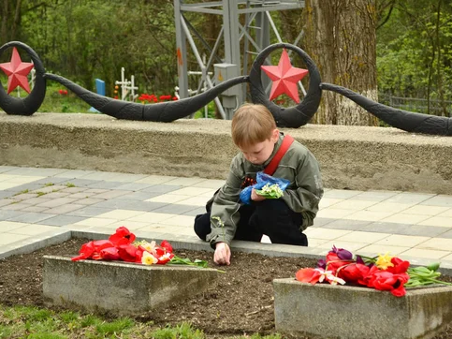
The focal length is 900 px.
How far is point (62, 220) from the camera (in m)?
7.395
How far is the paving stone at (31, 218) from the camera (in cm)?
751.8
